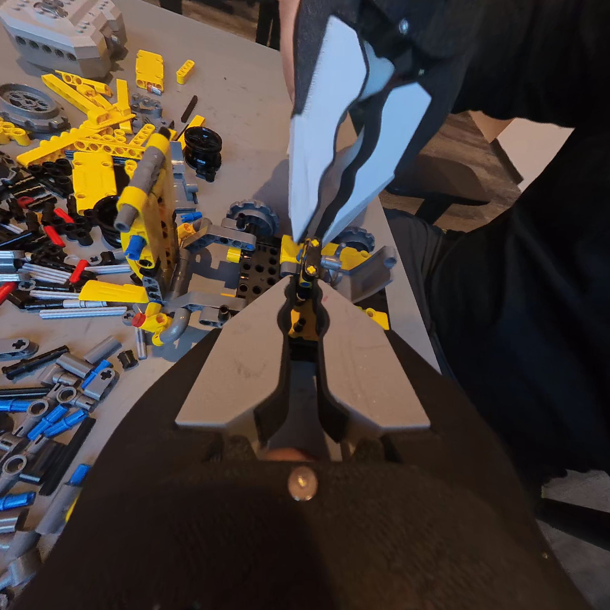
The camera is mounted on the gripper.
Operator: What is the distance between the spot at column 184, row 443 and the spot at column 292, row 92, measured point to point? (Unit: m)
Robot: ~0.186 meters
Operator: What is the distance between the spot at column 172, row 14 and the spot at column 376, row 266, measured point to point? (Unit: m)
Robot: ~0.461 meters
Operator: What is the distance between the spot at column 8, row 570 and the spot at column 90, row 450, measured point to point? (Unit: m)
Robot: ~0.041 meters
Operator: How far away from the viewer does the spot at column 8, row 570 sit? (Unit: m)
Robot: ~0.096 meters
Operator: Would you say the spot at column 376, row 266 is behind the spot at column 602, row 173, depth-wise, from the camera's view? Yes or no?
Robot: No
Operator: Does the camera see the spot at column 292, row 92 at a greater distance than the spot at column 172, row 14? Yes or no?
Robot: No
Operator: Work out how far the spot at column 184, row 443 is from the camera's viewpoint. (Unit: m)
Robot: ~0.060 meters
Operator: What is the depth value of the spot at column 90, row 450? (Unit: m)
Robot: ~0.122 meters
